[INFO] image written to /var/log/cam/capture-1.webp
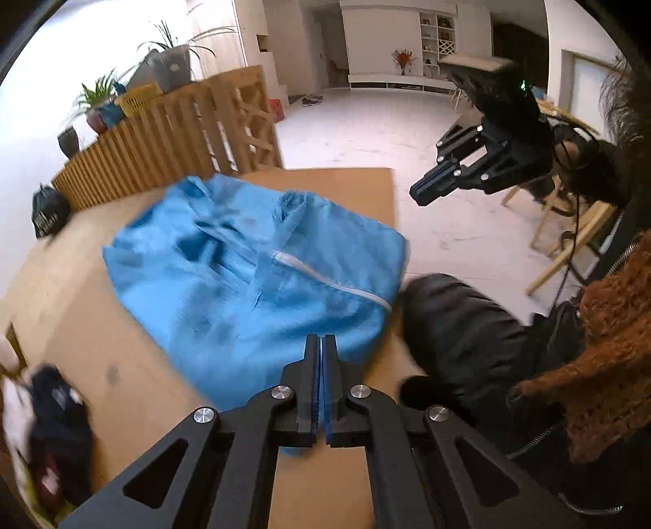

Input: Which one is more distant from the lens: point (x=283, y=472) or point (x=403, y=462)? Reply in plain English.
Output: The more distant is point (x=283, y=472).
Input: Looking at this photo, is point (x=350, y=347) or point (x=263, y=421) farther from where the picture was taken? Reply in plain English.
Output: Point (x=350, y=347) is farther.
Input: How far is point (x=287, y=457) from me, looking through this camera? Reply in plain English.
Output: The camera is 144 mm from point (x=287, y=457).
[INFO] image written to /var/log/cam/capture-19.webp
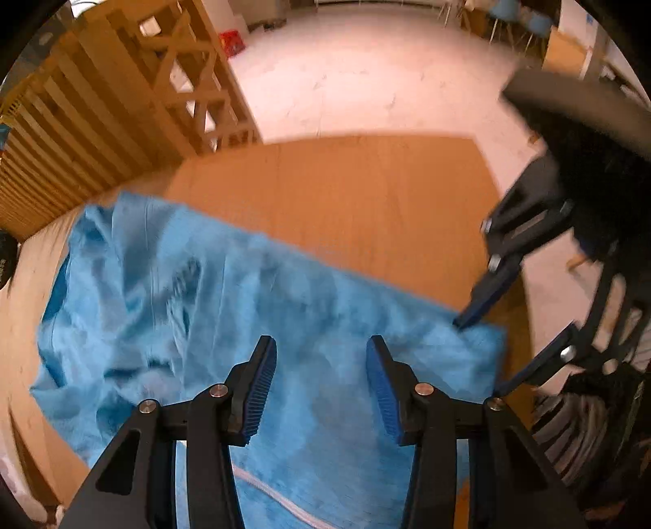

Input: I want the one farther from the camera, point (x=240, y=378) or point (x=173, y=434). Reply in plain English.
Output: Point (x=240, y=378), by depth.
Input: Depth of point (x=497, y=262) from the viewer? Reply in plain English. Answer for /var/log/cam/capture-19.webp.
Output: The depth is 99 mm.
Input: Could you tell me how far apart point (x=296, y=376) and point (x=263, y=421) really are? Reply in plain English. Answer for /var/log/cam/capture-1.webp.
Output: About 30 mm.
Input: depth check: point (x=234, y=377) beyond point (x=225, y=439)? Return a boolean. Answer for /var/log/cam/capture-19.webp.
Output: True
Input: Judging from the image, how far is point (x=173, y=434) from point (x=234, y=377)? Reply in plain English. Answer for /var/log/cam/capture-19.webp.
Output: Close to 32 mm.
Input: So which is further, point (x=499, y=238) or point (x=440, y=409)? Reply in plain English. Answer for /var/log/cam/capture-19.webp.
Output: Point (x=499, y=238) is further away.
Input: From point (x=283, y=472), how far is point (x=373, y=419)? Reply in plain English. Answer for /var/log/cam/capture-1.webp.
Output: Best guess: 129 mm.
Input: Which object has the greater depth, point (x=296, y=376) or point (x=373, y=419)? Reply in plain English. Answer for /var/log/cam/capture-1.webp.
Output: Point (x=296, y=376) is the more distant one.
